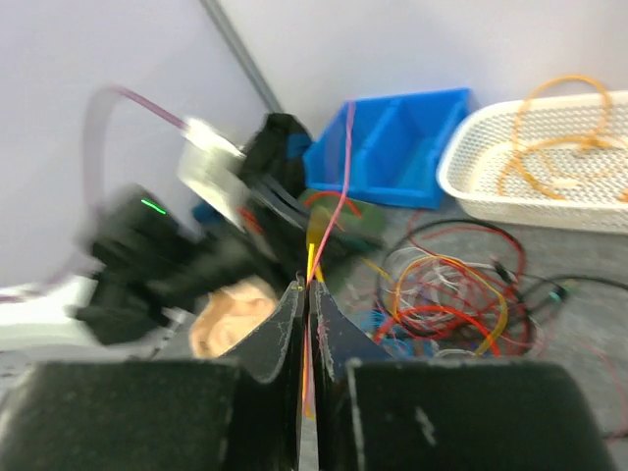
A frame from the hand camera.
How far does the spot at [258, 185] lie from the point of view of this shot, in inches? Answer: about 12.5 inches
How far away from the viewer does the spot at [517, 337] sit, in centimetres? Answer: about 51.2 centimetres
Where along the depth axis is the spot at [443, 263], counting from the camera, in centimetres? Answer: about 64.3 centimetres
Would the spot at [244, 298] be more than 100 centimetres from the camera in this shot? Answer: no
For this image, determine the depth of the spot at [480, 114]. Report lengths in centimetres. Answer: about 71.3 centimetres
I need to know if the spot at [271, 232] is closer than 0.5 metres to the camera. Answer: yes
